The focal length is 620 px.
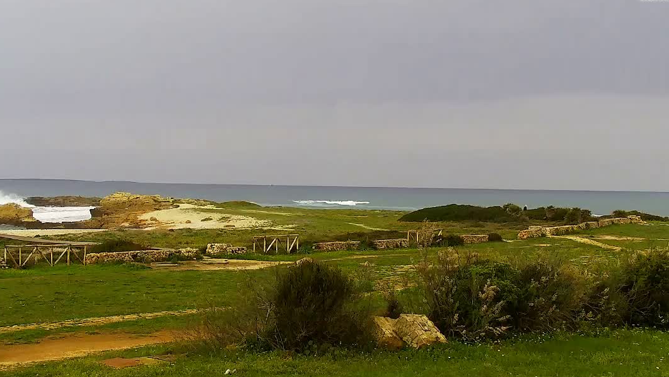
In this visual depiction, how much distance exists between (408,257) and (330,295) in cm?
2127

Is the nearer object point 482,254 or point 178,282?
point 482,254

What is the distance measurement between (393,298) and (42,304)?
39.1 ft

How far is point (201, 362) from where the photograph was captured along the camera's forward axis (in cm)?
1140

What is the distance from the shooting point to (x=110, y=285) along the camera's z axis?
23.4m

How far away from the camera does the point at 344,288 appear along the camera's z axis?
12.7 metres

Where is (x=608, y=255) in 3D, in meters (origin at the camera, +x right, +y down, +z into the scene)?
(13.54, 3.31, 30.75)

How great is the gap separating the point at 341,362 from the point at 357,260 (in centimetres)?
2058

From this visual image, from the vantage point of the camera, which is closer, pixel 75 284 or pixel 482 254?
pixel 482 254

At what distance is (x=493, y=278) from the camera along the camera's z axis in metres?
13.4

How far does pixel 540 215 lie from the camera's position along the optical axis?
2582 inches

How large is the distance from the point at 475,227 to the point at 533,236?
505 inches

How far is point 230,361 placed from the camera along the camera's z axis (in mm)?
11414

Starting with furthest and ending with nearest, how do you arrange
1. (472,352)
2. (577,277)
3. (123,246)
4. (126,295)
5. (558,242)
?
(558,242)
(123,246)
(126,295)
(577,277)
(472,352)

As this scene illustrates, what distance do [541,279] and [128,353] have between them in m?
8.98

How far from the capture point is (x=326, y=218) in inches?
2915

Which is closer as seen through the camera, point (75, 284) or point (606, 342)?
point (606, 342)

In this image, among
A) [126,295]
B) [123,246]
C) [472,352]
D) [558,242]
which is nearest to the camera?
[472,352]

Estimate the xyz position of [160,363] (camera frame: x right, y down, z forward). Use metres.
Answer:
(-3.19, 3.20, 11.34)

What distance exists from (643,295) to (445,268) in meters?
5.16

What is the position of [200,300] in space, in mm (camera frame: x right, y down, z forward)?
(-4237, 3541, 19475)

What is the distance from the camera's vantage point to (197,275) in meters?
26.7

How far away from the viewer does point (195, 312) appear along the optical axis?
18010mm
